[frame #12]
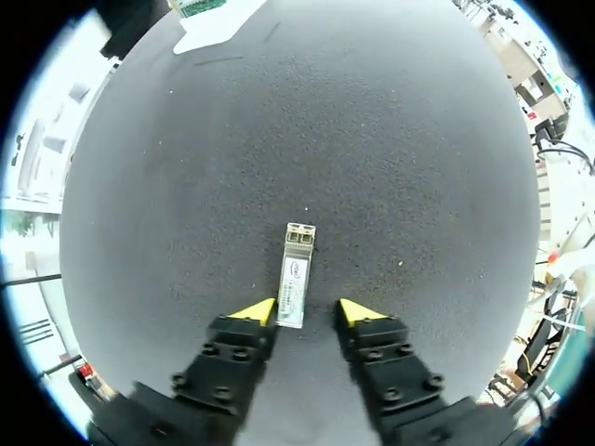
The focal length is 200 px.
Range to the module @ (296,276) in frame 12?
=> 3.7 in
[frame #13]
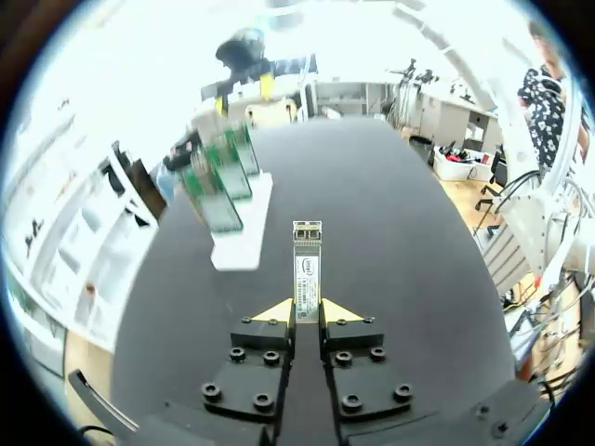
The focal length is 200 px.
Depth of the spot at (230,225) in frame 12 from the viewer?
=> 4.1 in
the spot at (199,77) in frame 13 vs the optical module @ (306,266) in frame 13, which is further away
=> the spot at (199,77) in frame 13
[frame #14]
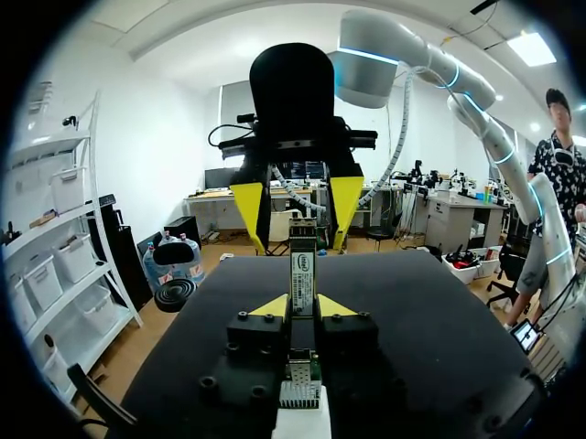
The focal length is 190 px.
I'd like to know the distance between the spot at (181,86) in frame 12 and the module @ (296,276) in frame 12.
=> 7.2 in
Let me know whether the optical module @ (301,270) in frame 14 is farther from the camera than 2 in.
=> yep
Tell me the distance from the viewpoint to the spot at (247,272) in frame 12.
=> 4.1 in
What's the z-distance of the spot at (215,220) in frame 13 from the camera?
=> 10.3 in
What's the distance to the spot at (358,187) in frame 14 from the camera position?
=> 5.5 in
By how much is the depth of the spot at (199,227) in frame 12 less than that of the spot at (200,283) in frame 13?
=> 6.7 in
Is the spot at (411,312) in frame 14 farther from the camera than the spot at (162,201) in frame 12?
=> yep
